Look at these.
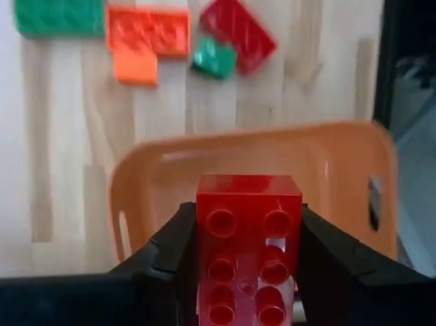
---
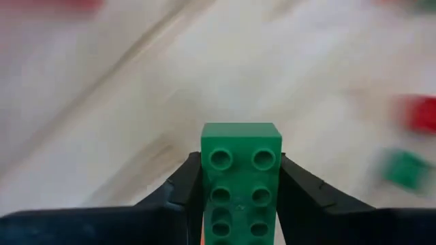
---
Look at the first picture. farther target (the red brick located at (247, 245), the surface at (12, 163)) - The surface at (12, 163).
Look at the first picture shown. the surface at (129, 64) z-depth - 22.2 cm.
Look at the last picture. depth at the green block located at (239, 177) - 8.7 cm.
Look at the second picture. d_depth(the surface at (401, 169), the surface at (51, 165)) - 4.7 cm.
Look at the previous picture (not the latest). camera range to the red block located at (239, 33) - 23.8 cm.
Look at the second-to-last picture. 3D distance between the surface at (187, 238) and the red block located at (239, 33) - 20.6 cm.
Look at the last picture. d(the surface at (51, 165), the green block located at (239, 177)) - 15.1 cm.
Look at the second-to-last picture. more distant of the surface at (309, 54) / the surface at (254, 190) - The surface at (309, 54).
